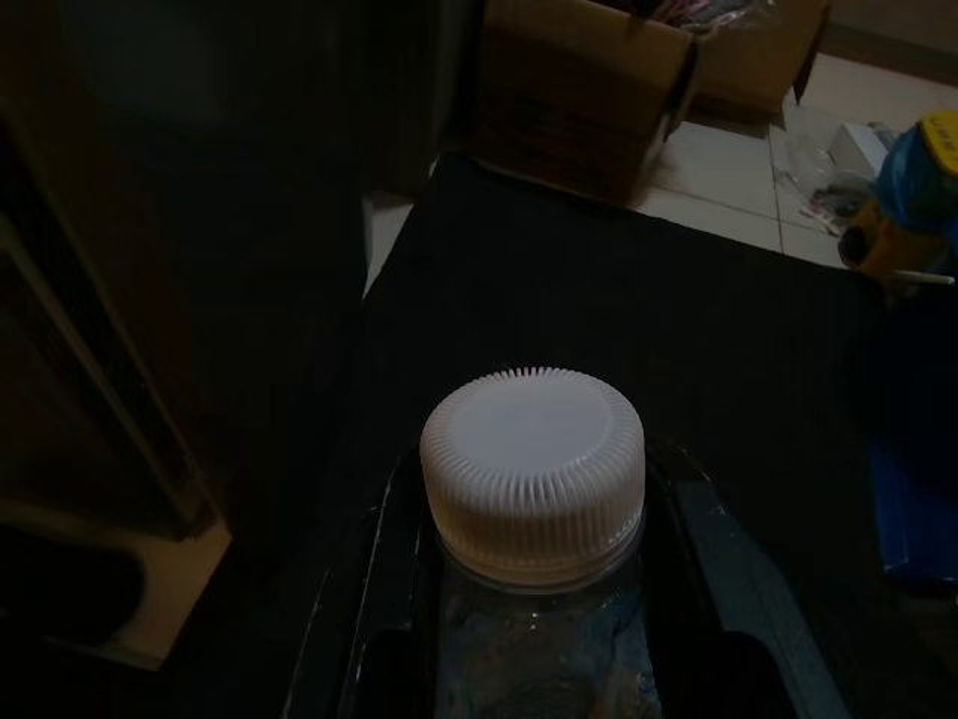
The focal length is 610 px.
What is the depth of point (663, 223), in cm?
115.3
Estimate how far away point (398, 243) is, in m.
1.014
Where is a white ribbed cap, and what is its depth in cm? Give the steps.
Pixel: (533, 453)
Endpoints: (424, 477), (644, 477)
Size in pixels = 644 − 424 = 220 px
Physical size ≈ 2.7 cm
Depth = focal length × physical size ÷ size in pixels = 610 × 2.7 ÷ 220 = 7.5 cm
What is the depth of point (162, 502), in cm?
59.8
